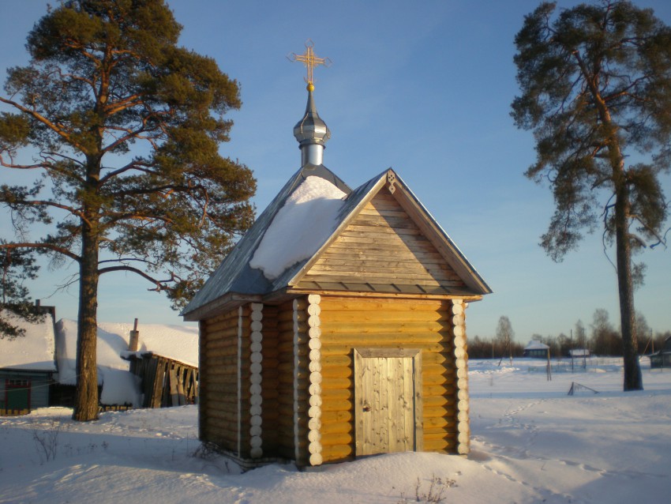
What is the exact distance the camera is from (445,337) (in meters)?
11.0

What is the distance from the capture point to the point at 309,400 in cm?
958

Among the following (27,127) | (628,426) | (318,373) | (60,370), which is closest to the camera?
(318,373)

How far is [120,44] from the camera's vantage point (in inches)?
719

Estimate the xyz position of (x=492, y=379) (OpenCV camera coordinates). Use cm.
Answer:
(946, 770, 3653)

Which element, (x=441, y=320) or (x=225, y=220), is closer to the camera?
(x=441, y=320)

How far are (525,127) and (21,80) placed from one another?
1663 cm

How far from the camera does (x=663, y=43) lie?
63.0 feet

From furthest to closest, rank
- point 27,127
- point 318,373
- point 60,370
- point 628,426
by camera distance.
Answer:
point 60,370 > point 27,127 > point 628,426 > point 318,373

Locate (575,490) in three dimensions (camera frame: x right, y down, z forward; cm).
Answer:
(344, 342, 866)

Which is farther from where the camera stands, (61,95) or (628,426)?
(61,95)

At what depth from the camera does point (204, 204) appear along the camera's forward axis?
18.9 metres

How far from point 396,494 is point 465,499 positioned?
0.90m

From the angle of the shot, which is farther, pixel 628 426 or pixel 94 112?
pixel 94 112

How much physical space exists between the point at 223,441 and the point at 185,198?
9130 mm

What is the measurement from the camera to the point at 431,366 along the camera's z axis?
35.3 ft

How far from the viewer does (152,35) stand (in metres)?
18.7

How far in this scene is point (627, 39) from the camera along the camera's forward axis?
20.2 meters

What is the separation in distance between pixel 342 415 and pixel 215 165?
10.5m

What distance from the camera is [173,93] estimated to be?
1797 centimetres

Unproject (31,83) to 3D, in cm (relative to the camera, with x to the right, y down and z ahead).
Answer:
(-886, -490, 1761)

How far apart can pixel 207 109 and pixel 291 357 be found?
10.9 metres

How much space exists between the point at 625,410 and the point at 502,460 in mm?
6279
